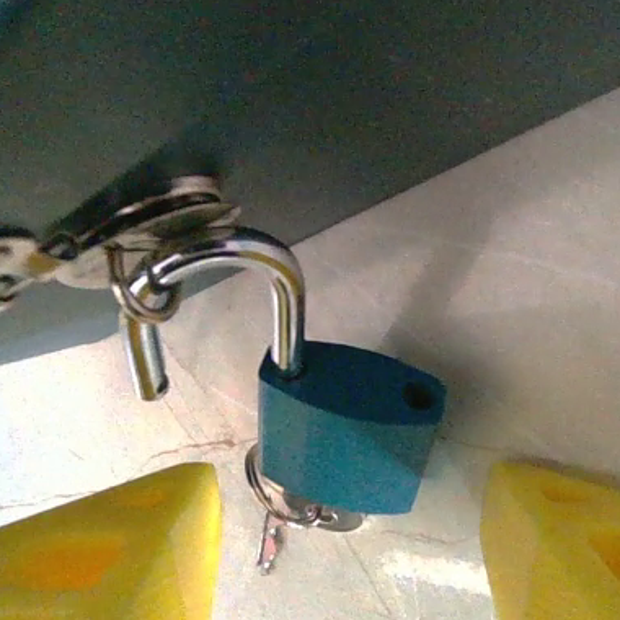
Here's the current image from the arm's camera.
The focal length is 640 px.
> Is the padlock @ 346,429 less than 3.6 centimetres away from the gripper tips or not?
Yes
